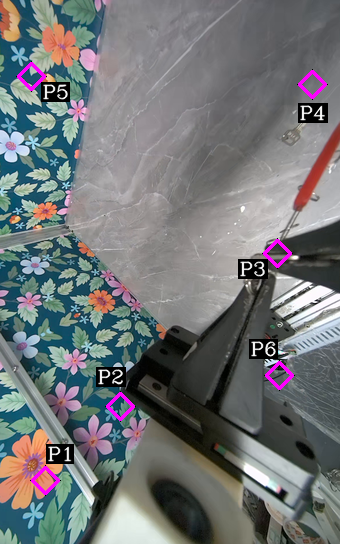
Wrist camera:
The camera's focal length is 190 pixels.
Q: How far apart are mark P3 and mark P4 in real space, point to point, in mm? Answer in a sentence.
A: Measured in 3D, the distance from mark P3 to mark P4 is 393 mm.
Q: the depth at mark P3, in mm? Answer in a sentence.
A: From where the picture was taken, mark P3 is about 82 mm away.
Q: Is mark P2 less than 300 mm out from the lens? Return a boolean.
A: False
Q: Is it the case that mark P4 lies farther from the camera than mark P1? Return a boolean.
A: False
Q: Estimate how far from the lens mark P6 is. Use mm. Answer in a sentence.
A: As far as I can tell, mark P6 is 528 mm from the camera.
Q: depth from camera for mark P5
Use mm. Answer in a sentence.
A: The picture puts mark P5 at a depth of 424 mm.
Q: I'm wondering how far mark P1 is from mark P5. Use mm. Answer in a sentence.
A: Going straight from mark P5 to mark P1 covers 932 mm.
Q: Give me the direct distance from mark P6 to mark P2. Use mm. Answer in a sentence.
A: The actual distance between mark P6 and mark P2 is close to 428 mm.
